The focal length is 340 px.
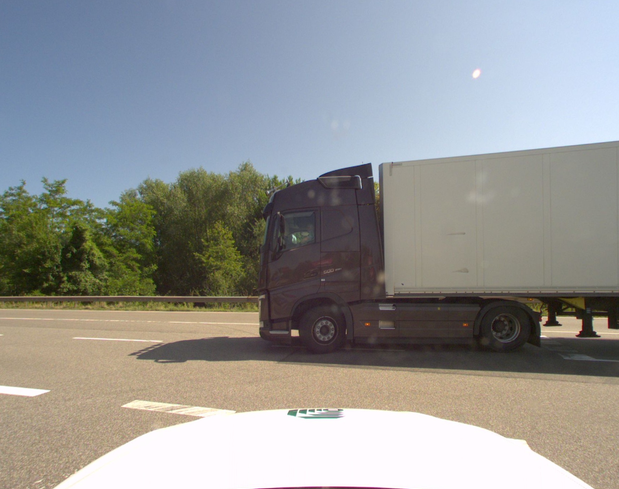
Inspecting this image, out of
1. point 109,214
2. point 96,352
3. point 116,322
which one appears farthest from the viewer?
point 109,214

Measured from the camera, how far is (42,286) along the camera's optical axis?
24.9 meters

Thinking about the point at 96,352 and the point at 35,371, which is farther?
the point at 96,352

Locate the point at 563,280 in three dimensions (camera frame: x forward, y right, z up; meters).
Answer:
(6.79, 5.10, -0.72)

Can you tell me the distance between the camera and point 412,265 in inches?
288

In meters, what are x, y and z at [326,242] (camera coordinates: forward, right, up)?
(7.32, 0.36, 0.04)

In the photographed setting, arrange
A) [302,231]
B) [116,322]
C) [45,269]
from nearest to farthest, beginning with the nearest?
[302,231]
[116,322]
[45,269]

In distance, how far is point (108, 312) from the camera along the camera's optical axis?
59.9ft

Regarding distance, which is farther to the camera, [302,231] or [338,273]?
[302,231]

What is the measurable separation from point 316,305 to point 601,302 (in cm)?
577

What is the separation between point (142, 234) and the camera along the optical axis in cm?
3229

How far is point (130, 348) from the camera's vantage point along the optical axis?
7846mm

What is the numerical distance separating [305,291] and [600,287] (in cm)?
562

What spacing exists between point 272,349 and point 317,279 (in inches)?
73.3

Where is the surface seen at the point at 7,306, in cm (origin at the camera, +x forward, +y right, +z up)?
(2245, -1987, -405)

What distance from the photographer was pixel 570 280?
6.78 meters

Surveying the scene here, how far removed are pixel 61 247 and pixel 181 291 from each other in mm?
19250

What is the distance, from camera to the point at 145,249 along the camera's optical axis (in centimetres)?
3432

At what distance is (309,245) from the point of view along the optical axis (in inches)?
288

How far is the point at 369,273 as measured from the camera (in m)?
7.18

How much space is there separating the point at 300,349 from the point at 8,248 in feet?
104

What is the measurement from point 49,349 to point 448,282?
9405 millimetres

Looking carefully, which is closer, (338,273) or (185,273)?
(338,273)
